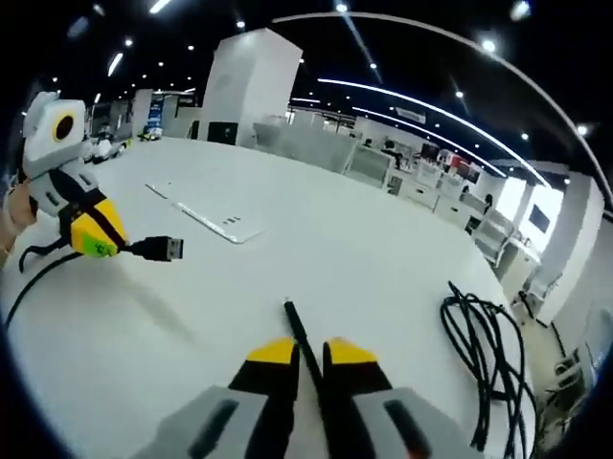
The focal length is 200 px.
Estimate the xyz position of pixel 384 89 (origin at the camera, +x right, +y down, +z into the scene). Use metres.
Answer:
(1.696, -3.473, 3.319)

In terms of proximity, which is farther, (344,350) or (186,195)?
(186,195)

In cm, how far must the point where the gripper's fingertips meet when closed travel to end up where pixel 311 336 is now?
1.8

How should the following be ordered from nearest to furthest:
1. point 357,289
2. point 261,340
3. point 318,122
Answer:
point 261,340
point 357,289
point 318,122

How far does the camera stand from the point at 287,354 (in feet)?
0.287

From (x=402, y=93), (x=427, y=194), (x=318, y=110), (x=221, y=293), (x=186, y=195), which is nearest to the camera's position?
(x=221, y=293)

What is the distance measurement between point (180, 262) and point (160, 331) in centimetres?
7.7

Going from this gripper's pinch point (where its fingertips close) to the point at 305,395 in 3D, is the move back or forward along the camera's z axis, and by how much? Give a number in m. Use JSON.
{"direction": "back", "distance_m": 0.032}

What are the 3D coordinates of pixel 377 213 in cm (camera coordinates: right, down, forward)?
(15.2, -6.6, 42.6)

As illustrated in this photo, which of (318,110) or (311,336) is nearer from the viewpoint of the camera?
(311,336)

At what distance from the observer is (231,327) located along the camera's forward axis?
12.5 cm

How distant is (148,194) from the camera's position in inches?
10.31

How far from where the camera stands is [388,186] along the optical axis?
190.1 cm

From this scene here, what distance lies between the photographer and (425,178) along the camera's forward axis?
180.8cm

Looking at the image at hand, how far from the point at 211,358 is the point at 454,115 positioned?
5.219 meters

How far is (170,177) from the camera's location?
1.140ft

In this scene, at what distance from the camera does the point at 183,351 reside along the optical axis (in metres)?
0.096

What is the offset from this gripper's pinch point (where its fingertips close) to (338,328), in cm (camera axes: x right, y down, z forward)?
(1.2, 1.2, 2.0)

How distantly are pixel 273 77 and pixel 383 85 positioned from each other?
257.4 centimetres

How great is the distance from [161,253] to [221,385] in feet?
0.278

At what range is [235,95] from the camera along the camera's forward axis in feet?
7.015

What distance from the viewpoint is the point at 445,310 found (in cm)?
17.7

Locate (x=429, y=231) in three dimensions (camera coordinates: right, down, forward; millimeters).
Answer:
(293, -28, 428)

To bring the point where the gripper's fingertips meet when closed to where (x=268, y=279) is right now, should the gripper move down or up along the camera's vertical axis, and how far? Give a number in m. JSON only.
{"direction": "up", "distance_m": 0.023}

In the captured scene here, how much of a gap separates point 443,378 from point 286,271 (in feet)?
0.591

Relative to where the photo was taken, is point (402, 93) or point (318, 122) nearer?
point (318, 122)

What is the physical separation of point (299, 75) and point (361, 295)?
18.741 feet
